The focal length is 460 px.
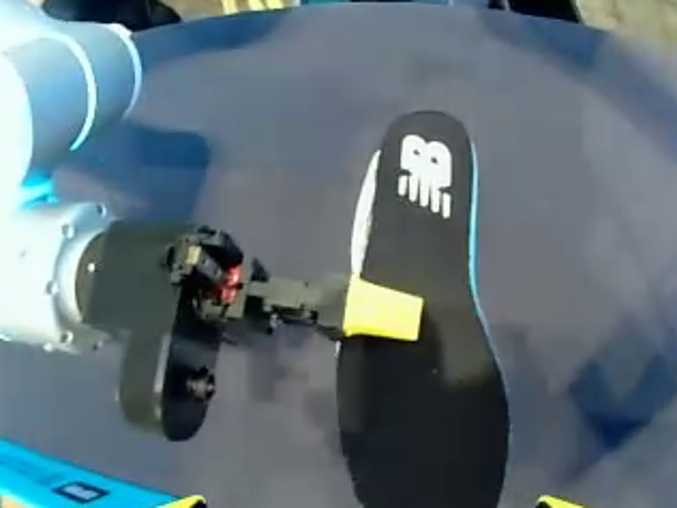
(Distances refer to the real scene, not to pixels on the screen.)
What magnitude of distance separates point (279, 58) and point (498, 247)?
360 millimetres

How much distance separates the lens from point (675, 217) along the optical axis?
0.41 metres

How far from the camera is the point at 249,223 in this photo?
498 millimetres

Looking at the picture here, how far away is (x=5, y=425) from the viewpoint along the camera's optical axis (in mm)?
510

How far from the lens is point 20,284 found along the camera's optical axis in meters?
0.22

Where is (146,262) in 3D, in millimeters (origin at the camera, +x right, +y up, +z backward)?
(-99, -1, -219)

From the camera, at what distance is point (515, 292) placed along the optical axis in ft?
1.41

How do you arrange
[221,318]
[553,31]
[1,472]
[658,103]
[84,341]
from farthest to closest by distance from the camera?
[553,31]
[658,103]
[1,472]
[84,341]
[221,318]

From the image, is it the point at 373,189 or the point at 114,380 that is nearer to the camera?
the point at 373,189

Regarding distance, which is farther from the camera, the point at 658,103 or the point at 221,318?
the point at 658,103

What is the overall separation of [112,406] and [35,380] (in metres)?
0.15

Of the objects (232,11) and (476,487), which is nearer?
(476,487)

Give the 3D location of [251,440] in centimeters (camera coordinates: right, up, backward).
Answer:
(-9.4, -19.2, -44.1)

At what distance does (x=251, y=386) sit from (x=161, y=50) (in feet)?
1.65

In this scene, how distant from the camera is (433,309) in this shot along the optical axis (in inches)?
8.84

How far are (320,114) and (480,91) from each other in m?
0.19

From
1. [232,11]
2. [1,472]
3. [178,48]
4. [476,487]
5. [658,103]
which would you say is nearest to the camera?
[476,487]

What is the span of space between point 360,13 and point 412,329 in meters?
0.49

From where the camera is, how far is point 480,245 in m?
0.45

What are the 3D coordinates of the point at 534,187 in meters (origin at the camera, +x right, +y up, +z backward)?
(0.207, 0.077, -0.452)

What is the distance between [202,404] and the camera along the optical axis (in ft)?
0.77

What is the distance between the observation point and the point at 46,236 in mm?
228

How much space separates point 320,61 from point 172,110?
0.20 meters
